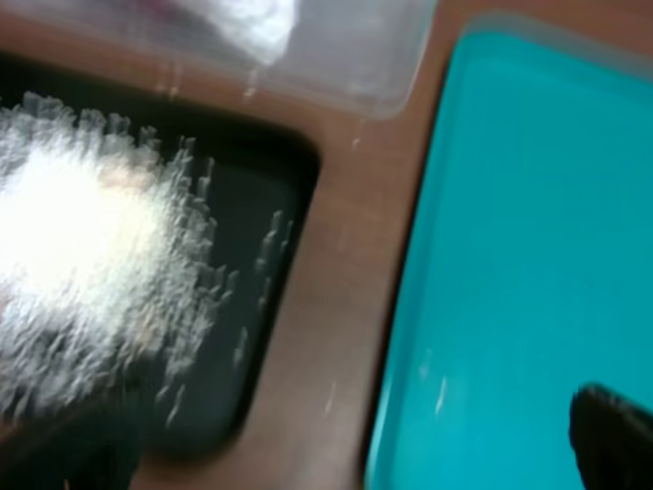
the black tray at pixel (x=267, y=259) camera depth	26.1cm
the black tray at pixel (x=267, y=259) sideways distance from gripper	5.6cm left
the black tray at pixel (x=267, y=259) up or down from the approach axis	down
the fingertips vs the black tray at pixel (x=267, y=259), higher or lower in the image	lower
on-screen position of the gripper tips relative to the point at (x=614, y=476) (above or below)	above
